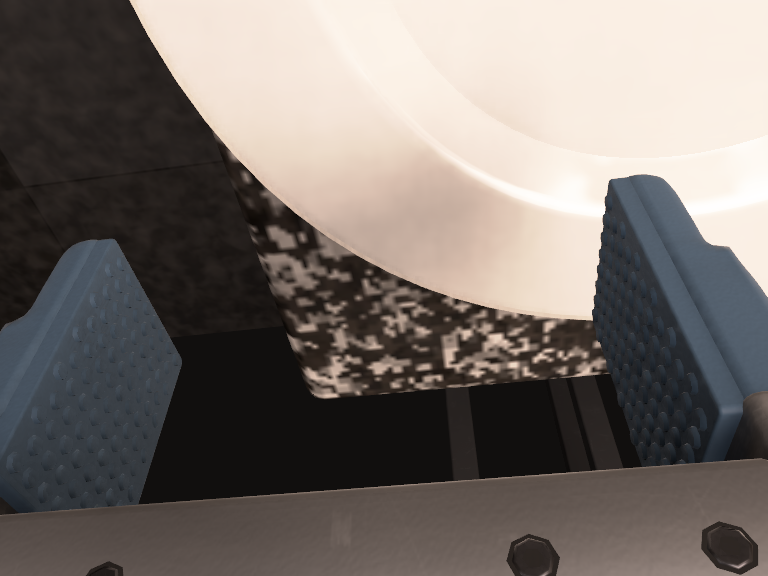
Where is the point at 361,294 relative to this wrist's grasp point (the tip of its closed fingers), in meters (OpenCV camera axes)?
(-0.004, 0.004, 0.087)

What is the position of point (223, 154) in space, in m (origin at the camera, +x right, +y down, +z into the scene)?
(-0.047, -0.039, 0.184)

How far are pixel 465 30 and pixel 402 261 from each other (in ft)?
0.215

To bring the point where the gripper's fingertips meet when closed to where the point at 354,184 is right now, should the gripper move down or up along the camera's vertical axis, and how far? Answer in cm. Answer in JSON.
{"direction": "up", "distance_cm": 2.6}

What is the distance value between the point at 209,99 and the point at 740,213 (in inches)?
5.78

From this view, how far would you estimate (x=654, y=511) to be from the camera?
2.39 inches

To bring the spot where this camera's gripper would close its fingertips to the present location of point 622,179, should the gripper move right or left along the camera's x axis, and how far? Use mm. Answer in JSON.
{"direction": "right", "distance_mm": 46}

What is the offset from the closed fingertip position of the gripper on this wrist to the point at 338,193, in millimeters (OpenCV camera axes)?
(-9, -24, 38)

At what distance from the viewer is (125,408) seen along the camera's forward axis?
120 mm

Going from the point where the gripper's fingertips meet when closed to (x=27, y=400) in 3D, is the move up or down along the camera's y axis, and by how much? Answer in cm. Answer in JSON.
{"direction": "down", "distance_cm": 1.8}

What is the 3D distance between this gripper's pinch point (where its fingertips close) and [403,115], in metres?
0.050

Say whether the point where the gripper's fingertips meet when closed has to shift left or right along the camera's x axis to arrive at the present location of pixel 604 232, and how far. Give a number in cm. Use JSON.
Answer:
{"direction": "right", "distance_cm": 4.5}

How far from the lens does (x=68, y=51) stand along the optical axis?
3.770 feet

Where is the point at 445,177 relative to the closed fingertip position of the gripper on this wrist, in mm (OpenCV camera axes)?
(20, -28, 37)

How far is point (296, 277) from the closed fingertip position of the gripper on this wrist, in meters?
0.086

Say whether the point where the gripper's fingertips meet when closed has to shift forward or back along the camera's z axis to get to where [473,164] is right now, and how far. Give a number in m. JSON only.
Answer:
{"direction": "forward", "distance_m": 0.037}

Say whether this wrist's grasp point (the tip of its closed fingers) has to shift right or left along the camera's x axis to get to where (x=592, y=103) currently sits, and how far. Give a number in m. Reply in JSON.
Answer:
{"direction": "right", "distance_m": 0.058}

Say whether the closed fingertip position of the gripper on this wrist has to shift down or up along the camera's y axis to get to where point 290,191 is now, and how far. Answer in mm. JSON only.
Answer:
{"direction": "up", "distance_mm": 24}

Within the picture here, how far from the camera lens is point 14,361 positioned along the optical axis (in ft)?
0.325
